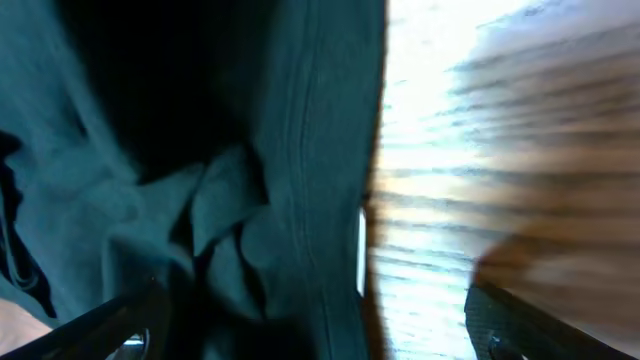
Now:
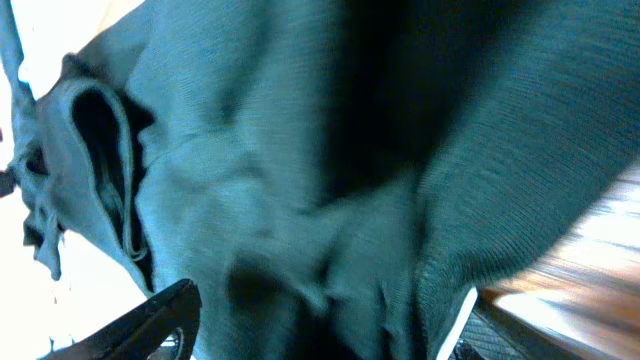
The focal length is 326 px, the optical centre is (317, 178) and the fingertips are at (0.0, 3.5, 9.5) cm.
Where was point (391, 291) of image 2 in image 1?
[250, 236]
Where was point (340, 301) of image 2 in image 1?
[205, 256]
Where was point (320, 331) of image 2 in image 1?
[196, 288]
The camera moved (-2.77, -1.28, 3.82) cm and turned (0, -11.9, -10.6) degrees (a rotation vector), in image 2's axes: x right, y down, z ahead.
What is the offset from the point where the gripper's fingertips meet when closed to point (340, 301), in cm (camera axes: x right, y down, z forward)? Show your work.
Same point in image 1: (205, 256)
Lens distortion: small
With the camera's turn undone = (205, 256) rotated by (0, 11.9, 10.6) degrees = (265, 237)
Disparity in x = 265 - 340 = -75 px
Pixels from centre = 265 - 317 = -52 px
Depth = (focal length * move right - pixels from centre * move ahead) / disparity = (326 * (-2.77) - (-52) * 3.82) / (-75) = (-903.02 - (-198.64)) / (-75) = -704.38 / (-75) = 9.4 cm
Right of the camera = (x - centre x) * depth / focal length = (340 - 317) * 9.4 / 326 = 0.7 cm
Down from the camera = (y - centre y) * depth / focal length = (301 - 178) * 9.4 / 326 = 3.5 cm
Offset = (right, down, depth) - fingertips = (0.7, 3.5, 9.4) - (0.0, 3.5, 9.5) = (0.7, 0.0, -0.1) cm
Between the fingers? yes
